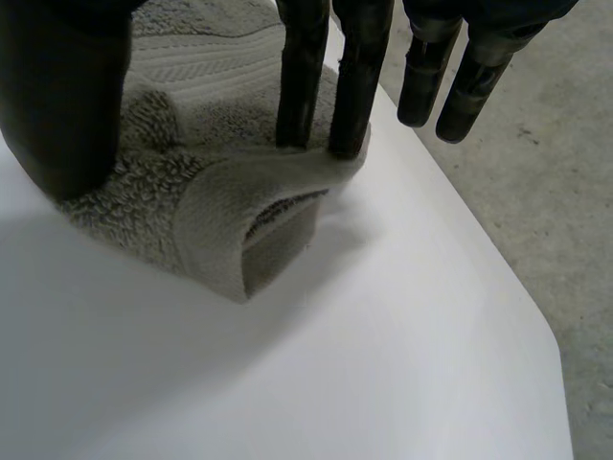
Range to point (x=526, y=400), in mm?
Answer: About 294 mm
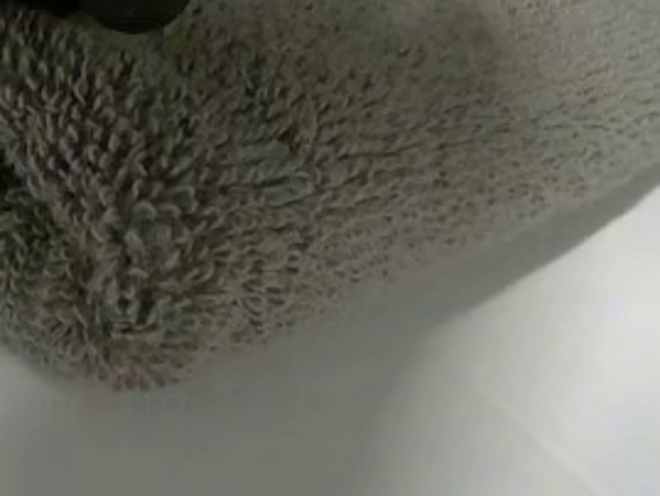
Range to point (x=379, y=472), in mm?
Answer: About 144 mm
